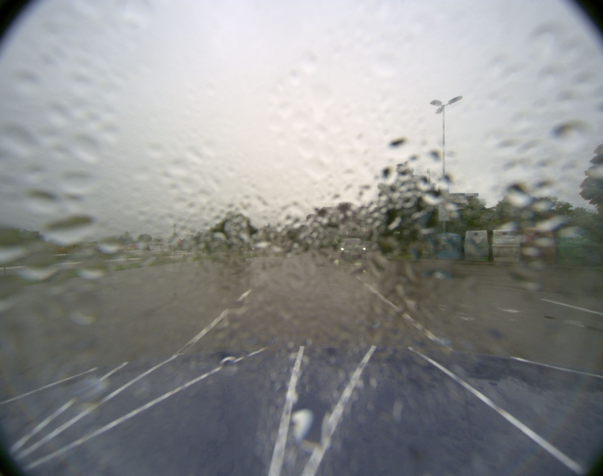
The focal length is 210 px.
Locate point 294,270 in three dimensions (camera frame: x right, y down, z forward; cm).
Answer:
(-42, 160, 1122)

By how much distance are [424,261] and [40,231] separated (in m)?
71.5

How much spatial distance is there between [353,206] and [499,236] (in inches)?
2231

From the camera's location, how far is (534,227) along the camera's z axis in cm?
1136

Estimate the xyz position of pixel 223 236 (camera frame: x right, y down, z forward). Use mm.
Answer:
(-9411, -521, 25076)

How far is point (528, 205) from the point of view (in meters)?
40.7

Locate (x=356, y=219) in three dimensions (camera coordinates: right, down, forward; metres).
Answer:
(16.26, -6.14, 63.29)

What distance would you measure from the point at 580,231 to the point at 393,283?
8943 millimetres

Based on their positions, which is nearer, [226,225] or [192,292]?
[192,292]

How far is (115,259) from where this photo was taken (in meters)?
26.7

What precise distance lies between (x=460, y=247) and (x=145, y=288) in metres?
15.4

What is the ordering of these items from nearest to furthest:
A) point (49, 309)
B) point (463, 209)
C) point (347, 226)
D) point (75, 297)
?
1. point (49, 309)
2. point (75, 297)
3. point (463, 209)
4. point (347, 226)

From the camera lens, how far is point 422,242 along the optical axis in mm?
37082

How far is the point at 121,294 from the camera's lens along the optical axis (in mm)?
6709

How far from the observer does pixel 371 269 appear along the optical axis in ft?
36.9

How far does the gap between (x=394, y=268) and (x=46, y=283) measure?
15205mm

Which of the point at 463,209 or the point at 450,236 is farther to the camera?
the point at 463,209

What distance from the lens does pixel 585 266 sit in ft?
28.2

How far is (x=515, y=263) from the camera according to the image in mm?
10568

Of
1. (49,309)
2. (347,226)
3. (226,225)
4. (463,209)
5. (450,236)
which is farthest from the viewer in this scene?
(347,226)

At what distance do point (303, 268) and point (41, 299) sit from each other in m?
9.73

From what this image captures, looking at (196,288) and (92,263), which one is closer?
(196,288)

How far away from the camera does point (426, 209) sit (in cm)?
1622
